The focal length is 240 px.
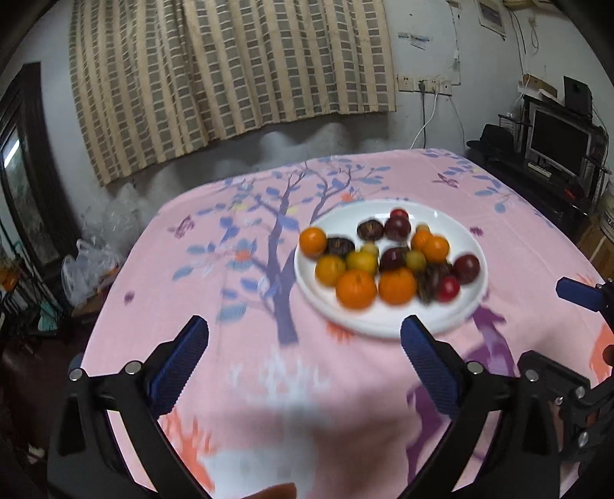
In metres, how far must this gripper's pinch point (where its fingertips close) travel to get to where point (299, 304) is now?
0.15

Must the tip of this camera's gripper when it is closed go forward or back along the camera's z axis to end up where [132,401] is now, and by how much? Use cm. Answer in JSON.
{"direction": "back", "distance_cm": 8.5}

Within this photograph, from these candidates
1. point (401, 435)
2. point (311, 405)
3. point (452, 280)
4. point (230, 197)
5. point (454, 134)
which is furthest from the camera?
point (454, 134)

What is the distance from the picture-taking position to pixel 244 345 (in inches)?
9.67

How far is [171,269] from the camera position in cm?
35.9

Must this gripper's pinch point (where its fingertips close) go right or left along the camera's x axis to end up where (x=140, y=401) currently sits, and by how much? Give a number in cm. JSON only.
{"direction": "left", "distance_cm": 4.8}

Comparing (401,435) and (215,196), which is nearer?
(401,435)

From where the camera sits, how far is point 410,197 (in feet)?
1.41

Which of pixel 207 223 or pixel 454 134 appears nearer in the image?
pixel 207 223

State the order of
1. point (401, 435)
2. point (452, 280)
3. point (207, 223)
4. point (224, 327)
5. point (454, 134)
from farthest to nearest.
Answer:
point (454, 134) > point (207, 223) > point (224, 327) > point (452, 280) > point (401, 435)

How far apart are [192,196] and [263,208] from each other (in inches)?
9.79

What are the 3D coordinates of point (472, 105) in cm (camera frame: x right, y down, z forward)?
(93.6, -81.5, 86.2)

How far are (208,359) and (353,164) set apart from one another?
53.0 cm

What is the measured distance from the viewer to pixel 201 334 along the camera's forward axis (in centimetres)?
9.9

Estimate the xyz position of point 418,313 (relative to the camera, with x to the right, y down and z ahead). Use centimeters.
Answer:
(12.7, 6.8, 23.5)

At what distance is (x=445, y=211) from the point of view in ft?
1.25

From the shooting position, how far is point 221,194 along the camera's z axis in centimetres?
54.6

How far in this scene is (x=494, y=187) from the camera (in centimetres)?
39.7

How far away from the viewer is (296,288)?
0.29 metres

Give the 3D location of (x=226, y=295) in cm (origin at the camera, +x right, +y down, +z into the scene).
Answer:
(-10.5, 5.9, 30.6)

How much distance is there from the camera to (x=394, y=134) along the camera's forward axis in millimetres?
982

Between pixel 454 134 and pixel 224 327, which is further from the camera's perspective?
pixel 454 134

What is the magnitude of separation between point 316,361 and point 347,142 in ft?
3.29

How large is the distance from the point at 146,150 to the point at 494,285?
3.987 feet

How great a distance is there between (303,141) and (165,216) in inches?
27.32

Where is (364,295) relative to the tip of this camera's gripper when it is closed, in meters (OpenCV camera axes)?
(0.063, 0.010, 0.108)

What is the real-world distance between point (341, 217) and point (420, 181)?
25.3 cm
